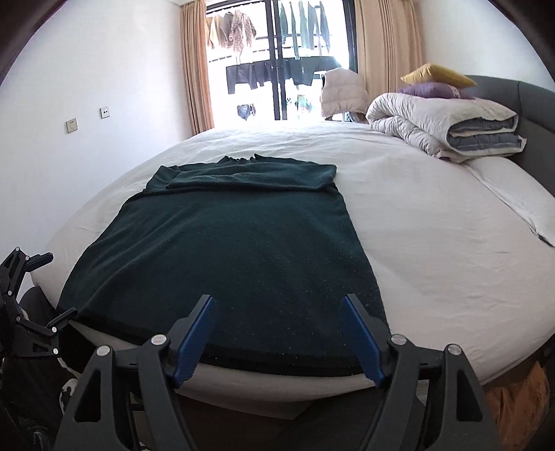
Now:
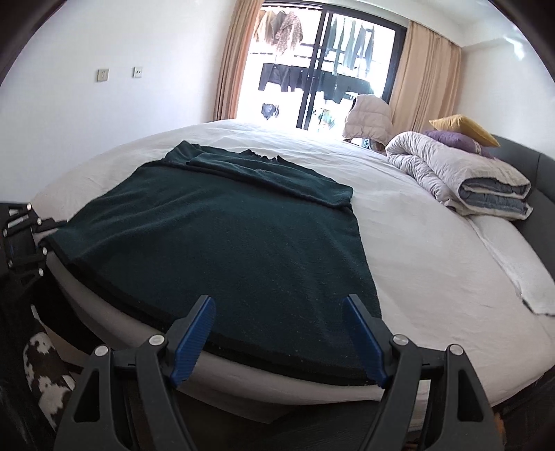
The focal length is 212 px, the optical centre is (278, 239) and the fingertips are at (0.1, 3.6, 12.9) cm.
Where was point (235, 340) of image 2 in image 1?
[227, 348]
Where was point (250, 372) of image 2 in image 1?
[249, 376]
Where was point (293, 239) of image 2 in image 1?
[276, 234]
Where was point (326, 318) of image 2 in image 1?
[317, 308]
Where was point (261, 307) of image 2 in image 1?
[249, 311]
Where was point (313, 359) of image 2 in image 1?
[307, 354]
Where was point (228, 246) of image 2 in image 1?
[211, 257]
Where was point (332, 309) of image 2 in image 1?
[323, 297]
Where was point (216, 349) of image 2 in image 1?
[213, 359]
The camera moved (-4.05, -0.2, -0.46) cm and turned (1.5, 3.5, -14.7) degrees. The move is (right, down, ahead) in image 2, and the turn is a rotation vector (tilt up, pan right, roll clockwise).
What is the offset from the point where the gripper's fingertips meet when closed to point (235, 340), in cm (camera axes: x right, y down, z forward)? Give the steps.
Match in image 1: (227, 348)
Lens distortion: too large to triangulate
Estimated depth ≈ 16.3 cm
Right of the camera ≈ -3.6 cm
Down from the camera ≈ 8.5 cm
From the fingertips = (right, down, depth) − fingertips = (-3.6, 8.5, 16.3) − (0.1, 3.6, 12.9) = (-3.7, 4.9, 3.4) cm
Would the fingertips close on that exact spot? no
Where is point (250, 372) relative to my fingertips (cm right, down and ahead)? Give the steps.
Match in image 1: (249, 376)
Lens distortion: too large to triangulate
Estimated depth ≈ 15.0 cm
Right of the camera ≈ -2.3 cm
Down from the camera ≈ 11.0 cm
From the fingertips = (right, down, depth) − fingertips = (-2.3, 11.0, 15.0) − (0.1, 3.6, 12.9) = (-2.4, 7.4, 2.1) cm
Would the fingertips close on that exact spot? no
